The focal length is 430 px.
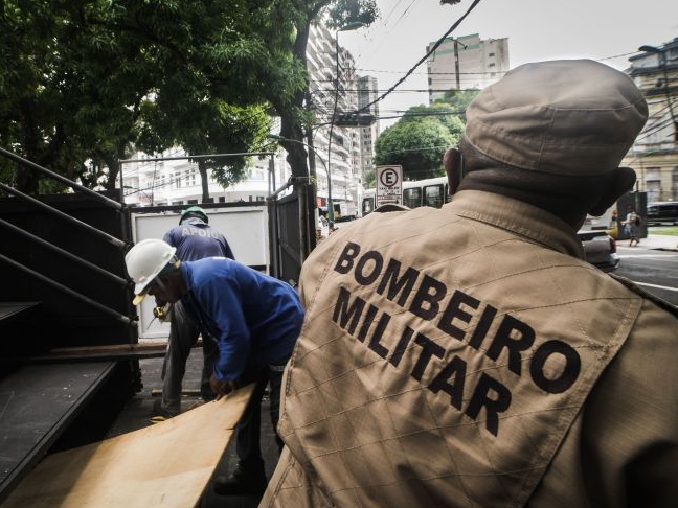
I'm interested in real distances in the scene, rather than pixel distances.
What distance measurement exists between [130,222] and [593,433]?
3706mm

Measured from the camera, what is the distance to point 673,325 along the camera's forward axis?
690 millimetres

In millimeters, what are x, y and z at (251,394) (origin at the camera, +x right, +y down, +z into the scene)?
(-560, 896, 2722)

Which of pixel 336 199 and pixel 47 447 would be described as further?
pixel 336 199

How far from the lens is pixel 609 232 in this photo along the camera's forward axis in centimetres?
1618

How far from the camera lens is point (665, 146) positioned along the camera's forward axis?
35.3 metres

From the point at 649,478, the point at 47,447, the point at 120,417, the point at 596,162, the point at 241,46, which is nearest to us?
the point at 649,478

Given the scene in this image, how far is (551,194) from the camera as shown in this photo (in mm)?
823

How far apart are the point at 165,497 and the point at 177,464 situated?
7.3 inches

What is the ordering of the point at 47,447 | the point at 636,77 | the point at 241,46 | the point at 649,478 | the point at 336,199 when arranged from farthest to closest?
the point at 336,199 → the point at 636,77 → the point at 241,46 → the point at 47,447 → the point at 649,478

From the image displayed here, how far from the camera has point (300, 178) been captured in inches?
153

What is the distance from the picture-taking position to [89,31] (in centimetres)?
873

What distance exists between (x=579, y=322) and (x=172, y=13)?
9.71 m

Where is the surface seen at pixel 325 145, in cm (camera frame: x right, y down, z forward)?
(-220, -1713, 6856)

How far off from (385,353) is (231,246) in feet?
17.3

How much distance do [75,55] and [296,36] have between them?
5209 millimetres

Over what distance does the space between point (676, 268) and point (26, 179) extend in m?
18.0

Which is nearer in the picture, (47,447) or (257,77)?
(47,447)

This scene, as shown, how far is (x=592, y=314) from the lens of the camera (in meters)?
0.70

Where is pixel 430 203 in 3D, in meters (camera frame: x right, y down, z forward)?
(4.98, -2.79, 24.20)

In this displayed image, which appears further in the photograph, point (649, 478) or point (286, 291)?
point (286, 291)

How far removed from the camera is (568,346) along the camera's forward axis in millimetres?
687

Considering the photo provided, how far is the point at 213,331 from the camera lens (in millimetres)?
2842
